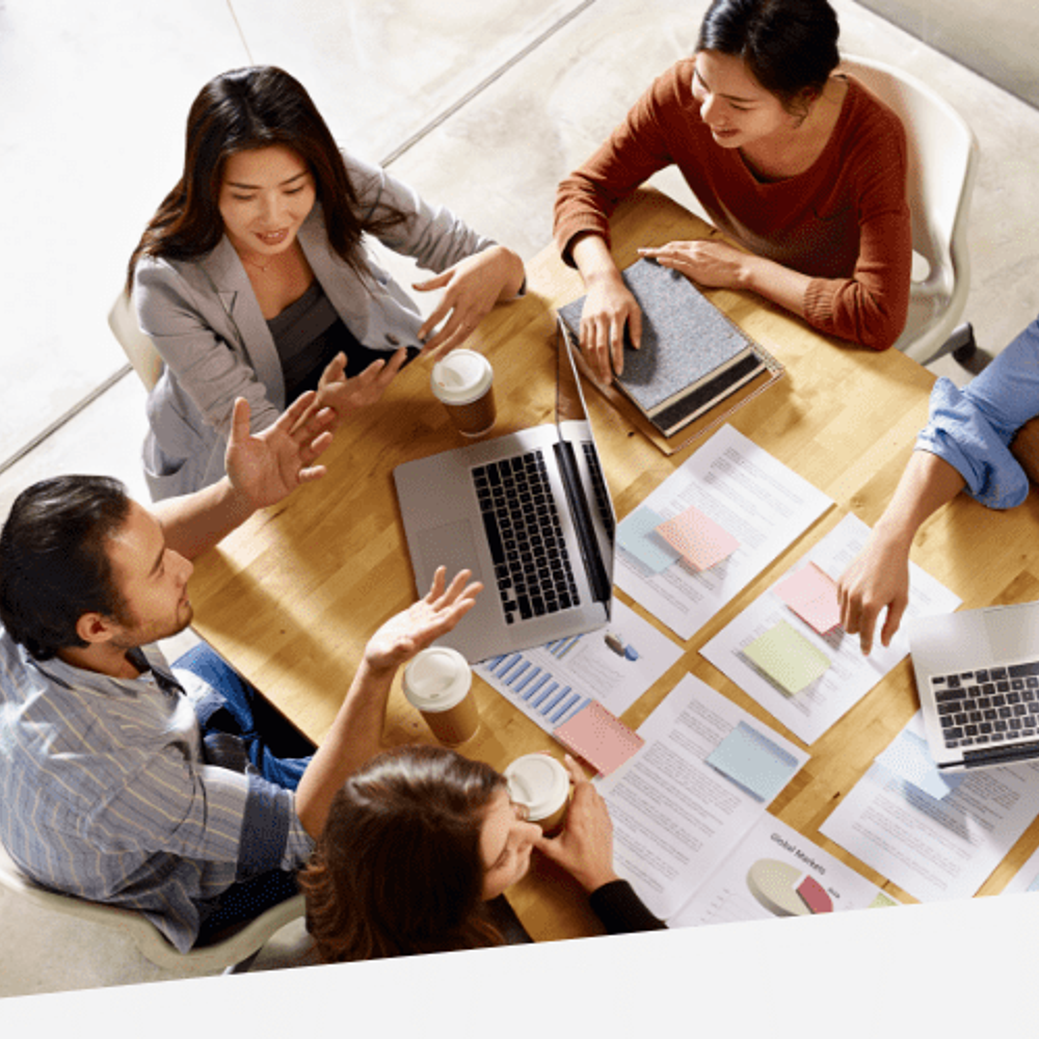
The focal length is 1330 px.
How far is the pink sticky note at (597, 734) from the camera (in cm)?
181.2
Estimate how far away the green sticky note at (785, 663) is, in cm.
184.8
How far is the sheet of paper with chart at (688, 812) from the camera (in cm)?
176.8
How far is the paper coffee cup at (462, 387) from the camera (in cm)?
201.6
